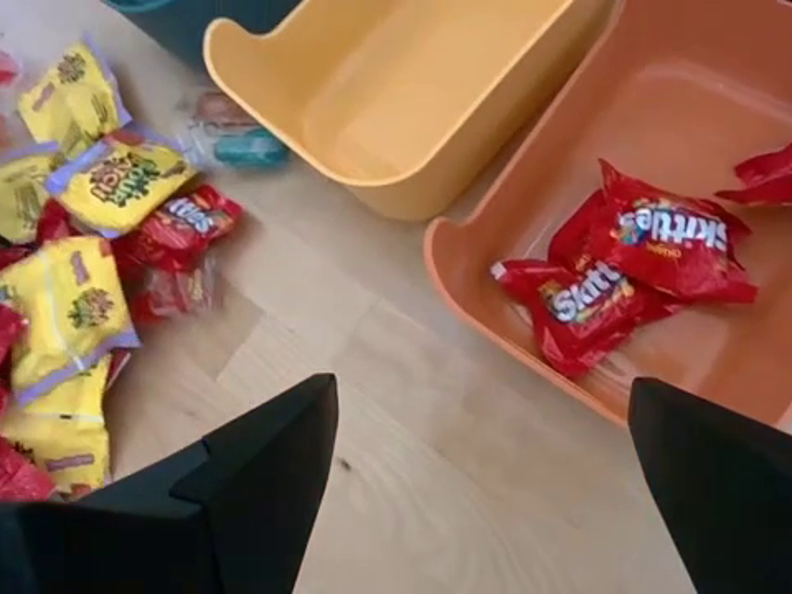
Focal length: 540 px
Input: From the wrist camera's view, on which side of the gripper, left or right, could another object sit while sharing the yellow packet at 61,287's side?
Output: left
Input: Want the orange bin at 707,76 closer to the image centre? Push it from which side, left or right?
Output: right
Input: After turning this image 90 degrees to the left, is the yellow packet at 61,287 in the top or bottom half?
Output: bottom
